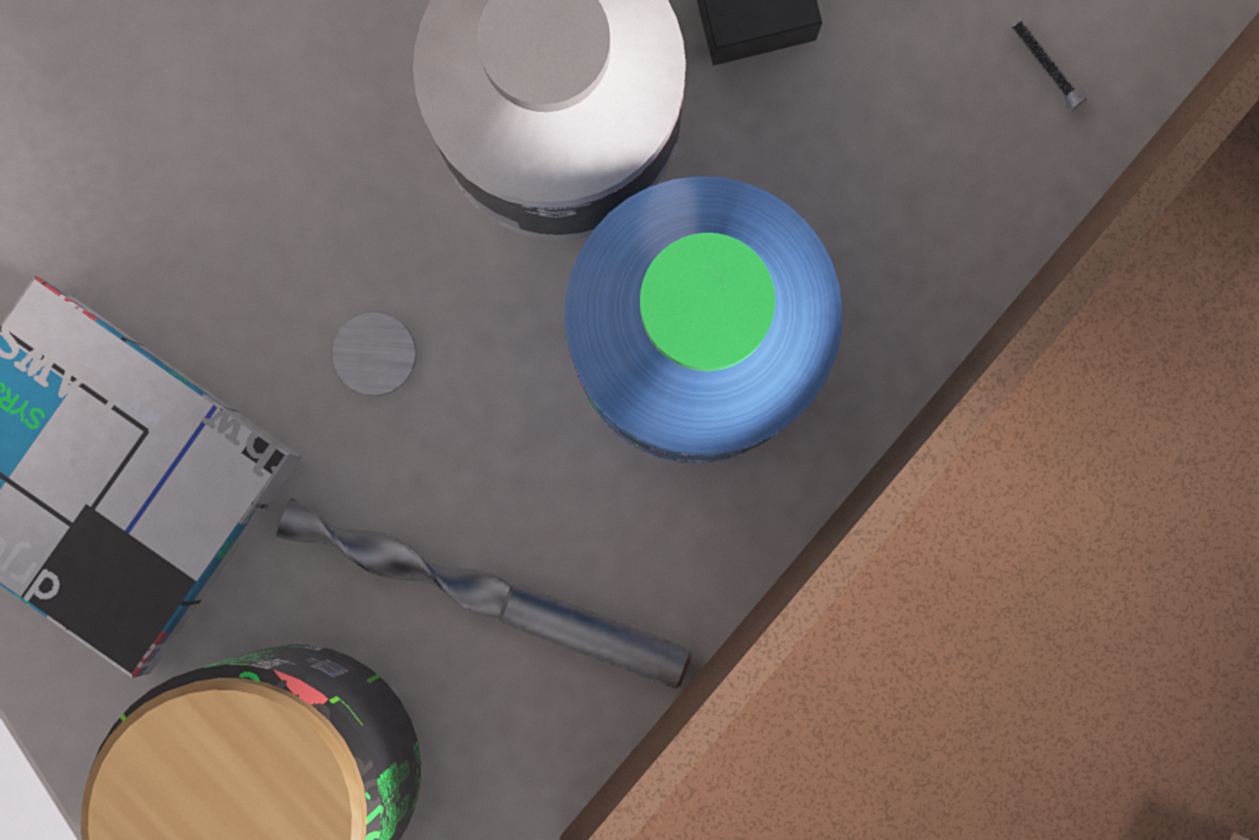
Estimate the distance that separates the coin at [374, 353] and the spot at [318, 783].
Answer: 18.0 cm
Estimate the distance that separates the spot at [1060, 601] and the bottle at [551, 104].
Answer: 21.8 cm
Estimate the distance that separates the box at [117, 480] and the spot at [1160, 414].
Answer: 27.6 cm
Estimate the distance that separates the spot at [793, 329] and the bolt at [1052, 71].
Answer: 15.5 cm
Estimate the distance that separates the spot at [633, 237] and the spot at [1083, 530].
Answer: 17.5 cm
